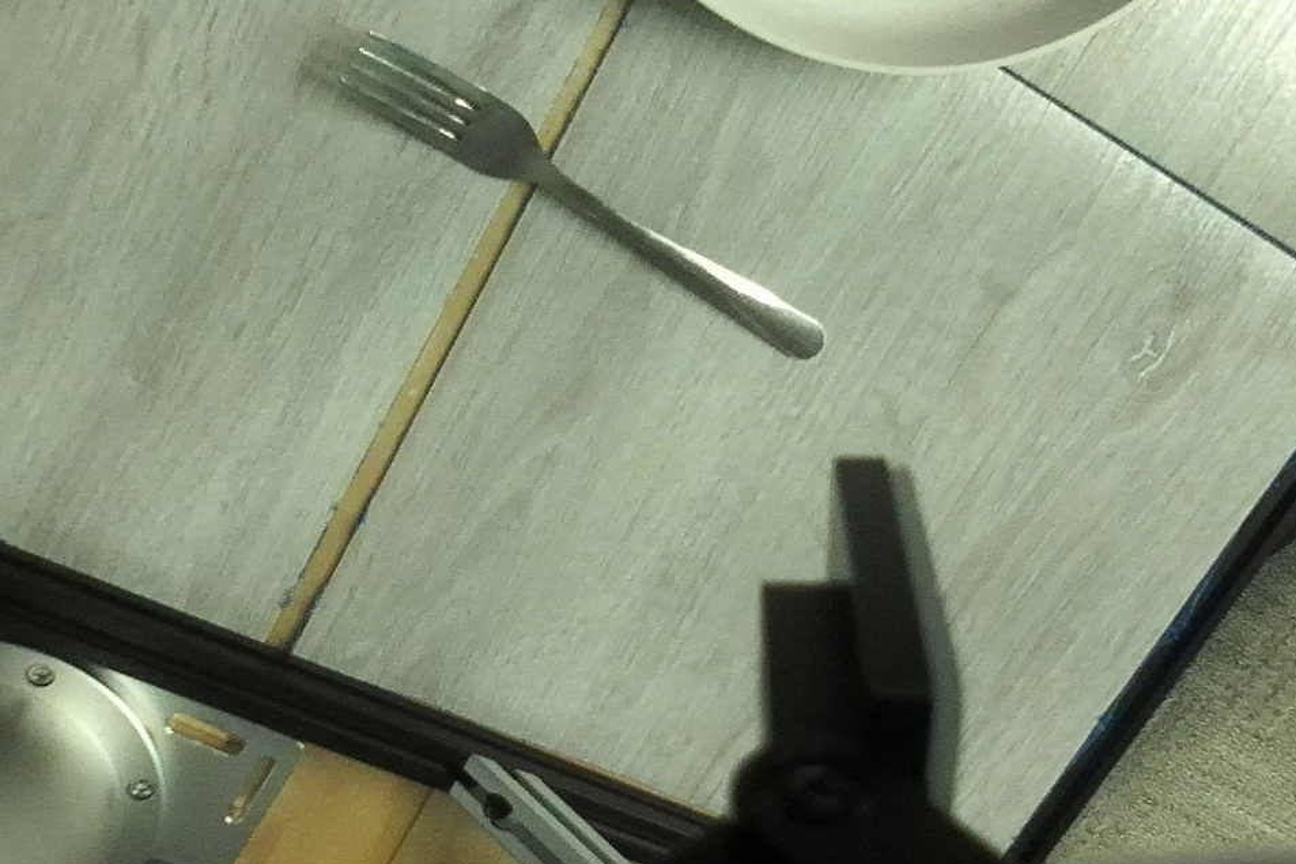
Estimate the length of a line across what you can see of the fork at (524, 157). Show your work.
True size ~ 17.8 cm
Opposite edges: (351, 56), (825, 333)
Size in pixels = sqrt((825 - 351)**2 + (333 - 56)**2) = 549 px
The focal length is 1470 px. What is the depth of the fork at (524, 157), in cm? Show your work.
Distance from the camera = focal length * true size / size in pixels = 1470 * 17.8 / 549 = 47.7 cm
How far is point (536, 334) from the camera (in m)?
0.492
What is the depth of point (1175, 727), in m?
1.576
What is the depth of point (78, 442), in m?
0.478
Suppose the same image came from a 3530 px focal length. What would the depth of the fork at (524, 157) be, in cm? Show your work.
Distance from the camera = focal length * true size / size in pixels = 3530 * 17.8 / 549 = 114.5 cm
